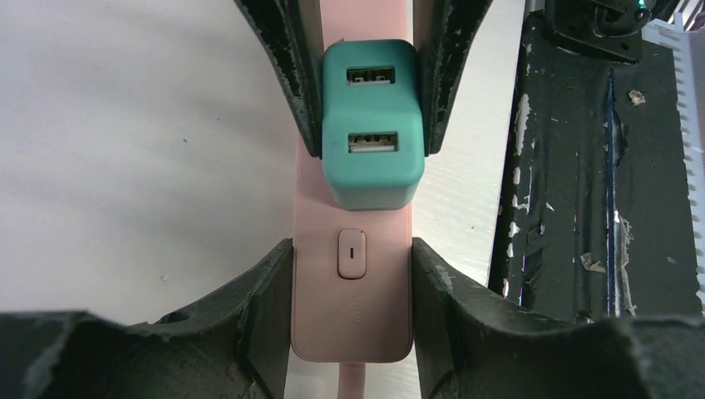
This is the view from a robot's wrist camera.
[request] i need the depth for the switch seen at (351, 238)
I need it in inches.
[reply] 5.2 inches
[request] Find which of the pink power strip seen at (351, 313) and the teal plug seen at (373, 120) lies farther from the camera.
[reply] the pink power strip
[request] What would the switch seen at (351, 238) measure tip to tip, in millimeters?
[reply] 18 millimeters
